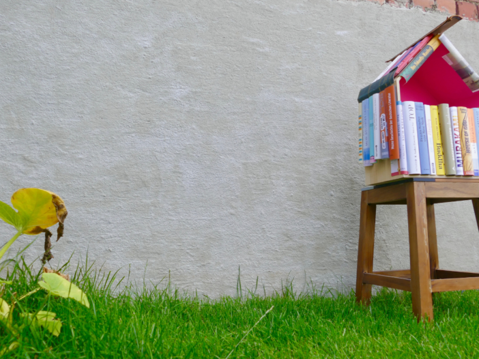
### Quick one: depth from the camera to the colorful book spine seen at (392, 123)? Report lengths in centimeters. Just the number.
146

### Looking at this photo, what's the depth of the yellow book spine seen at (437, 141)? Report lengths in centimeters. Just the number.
148

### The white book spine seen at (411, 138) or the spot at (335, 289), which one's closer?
white book spine seen at (411, 138)

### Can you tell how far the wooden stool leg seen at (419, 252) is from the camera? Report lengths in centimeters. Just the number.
141

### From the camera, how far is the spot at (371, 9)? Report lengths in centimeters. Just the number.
192

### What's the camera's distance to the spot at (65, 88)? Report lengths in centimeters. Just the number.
160

